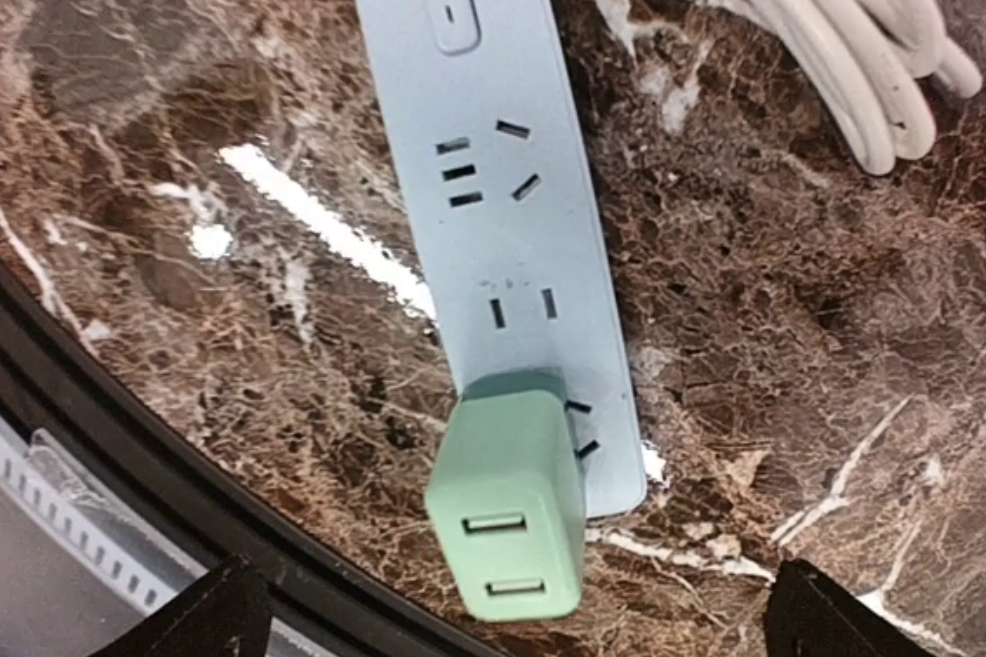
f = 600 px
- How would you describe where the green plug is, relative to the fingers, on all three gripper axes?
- 0.2 cm left / 0.5 cm up / 1.7 cm forward.
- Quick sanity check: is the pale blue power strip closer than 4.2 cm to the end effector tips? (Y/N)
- N.
